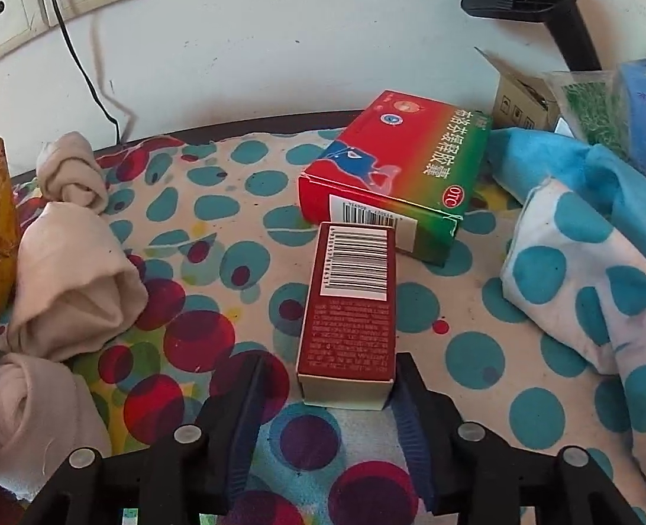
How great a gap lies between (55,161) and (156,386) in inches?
6.29

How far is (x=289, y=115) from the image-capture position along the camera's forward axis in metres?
0.261

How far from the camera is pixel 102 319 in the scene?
0.126 m

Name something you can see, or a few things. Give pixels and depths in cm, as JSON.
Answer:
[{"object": "dark red box", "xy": [348, 320], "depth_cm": 11.0}, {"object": "blue dotted cloth", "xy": [616, 284], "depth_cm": 10.3}]

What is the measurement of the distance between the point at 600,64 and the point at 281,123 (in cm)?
24.9

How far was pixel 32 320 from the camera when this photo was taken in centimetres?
10.6

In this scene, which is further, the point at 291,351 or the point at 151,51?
the point at 151,51

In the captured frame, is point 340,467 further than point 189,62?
No

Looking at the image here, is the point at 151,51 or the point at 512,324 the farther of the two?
the point at 151,51

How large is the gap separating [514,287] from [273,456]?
0.367ft

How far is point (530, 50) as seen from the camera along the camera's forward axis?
225 mm

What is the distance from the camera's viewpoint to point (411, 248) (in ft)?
0.513

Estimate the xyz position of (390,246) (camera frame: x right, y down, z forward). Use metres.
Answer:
(0.024, -0.006, 0.127)

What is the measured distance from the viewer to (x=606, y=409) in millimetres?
105

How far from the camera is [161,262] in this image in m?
0.168

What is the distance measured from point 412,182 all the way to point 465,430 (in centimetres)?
10.7

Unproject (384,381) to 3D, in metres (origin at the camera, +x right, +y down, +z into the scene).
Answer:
(0.018, 0.034, 0.099)

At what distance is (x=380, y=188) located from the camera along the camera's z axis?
150 millimetres
